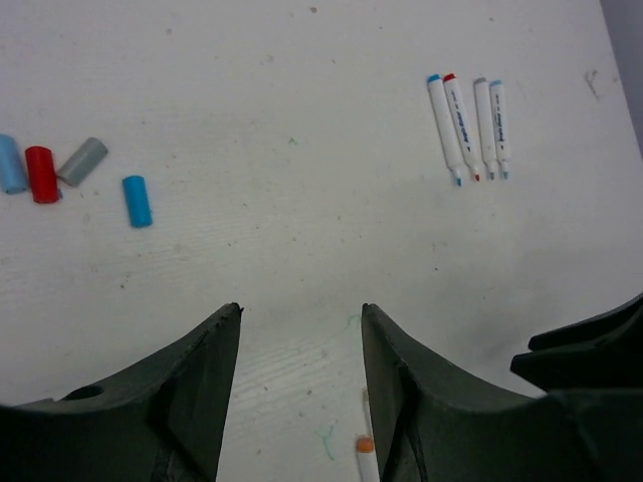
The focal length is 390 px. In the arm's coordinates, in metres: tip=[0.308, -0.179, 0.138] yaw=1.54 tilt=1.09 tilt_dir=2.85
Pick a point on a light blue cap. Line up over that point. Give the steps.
Light blue cap: pixel (135, 190)
Going straight down, the gripper lands at: (226, 312)
Offset right in the picture ~ -0.061 m
Offset up in the picture ~ 0.072 m
Picture right, in the arm's axes = (cos(yaw), sin(yaw)) = (cos(1.54), sin(1.54)) = (0.031, 1.000)
Picture up, in the arm's axes = (-sin(yaw), cos(yaw)) = (-1.000, 0.031)
Move = offset right * picture right + offset up * picture up = -0.061 * (0.031, 1.000) + 0.072 * (-1.000, 0.031) = (-0.074, -0.059) m
New position = tip + move = (0.308, -0.179) + (-0.074, -0.059) = (0.234, -0.238) m
Distance to move = sqrt((-0.074)**2 + (-0.059)**2) = 0.095 m
Lined up before moving (within 0.02 m)? 0.095 >= 0.02, so no
